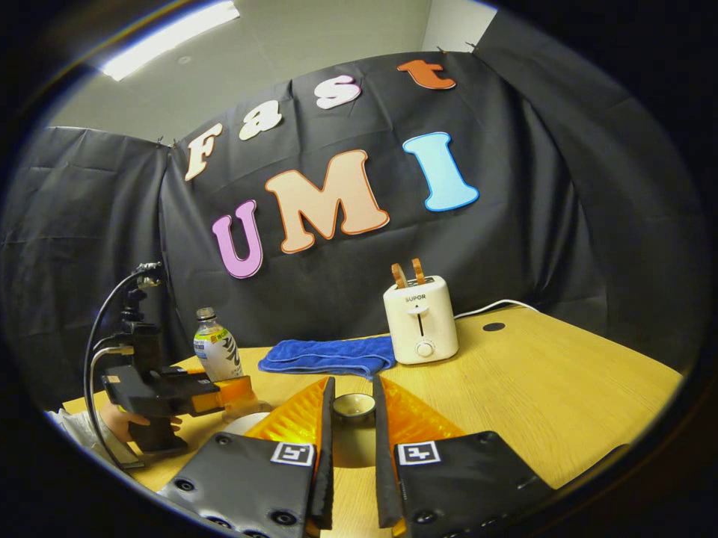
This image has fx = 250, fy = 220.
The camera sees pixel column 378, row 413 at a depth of 4 in.
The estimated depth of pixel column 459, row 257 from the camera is 25 in.
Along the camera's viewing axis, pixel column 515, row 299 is 23 in out.
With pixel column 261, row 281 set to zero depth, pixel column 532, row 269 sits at -11 in.
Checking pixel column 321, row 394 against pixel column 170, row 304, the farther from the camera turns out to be pixel column 170, row 304.
